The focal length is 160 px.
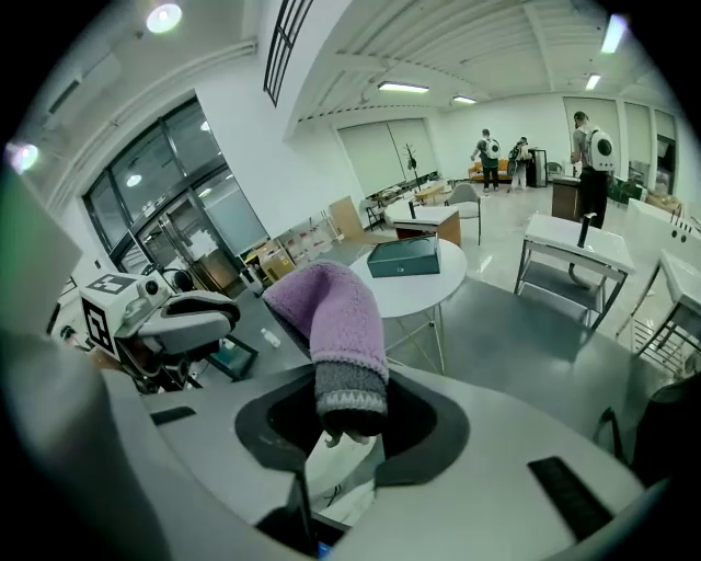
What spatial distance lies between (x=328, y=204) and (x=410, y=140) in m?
3.535

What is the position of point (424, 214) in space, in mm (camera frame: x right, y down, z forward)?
(713, -697, 1502)

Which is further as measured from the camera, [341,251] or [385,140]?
[385,140]

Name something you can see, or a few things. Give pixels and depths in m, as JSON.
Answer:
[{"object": "purple cloth", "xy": [329, 319], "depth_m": 0.091}, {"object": "box", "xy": [403, 256], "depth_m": 0.534}, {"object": "table", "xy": [439, 287], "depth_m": 0.449}]

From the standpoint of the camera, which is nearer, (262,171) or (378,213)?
(262,171)

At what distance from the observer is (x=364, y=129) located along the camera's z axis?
11.146 ft

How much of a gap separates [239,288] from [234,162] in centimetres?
277.1

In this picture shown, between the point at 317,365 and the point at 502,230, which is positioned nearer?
the point at 317,365

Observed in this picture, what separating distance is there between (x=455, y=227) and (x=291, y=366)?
1.987m

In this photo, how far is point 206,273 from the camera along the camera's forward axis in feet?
10.144

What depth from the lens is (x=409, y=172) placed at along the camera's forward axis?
174.27 inches

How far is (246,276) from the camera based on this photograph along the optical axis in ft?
8.637

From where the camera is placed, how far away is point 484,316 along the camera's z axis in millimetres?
955

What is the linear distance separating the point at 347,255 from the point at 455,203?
1.851 m

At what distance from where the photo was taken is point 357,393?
0.202 feet

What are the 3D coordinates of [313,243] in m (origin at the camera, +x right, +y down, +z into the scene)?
(-0.757, -0.791, 3.140)

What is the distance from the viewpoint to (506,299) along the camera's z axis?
3.115 feet

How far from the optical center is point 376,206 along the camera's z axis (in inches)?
153.48
